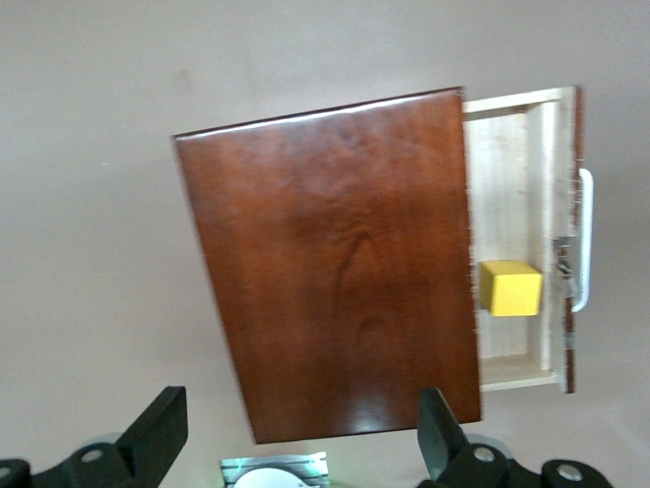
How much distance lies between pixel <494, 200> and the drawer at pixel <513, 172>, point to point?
3.7 cm.
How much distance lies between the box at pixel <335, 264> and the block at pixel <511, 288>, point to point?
19.6 cm.
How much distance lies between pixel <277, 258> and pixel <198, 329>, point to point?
33.6 cm.
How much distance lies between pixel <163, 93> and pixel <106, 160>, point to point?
13.2 cm.
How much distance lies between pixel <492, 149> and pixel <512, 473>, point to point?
39.3 cm.
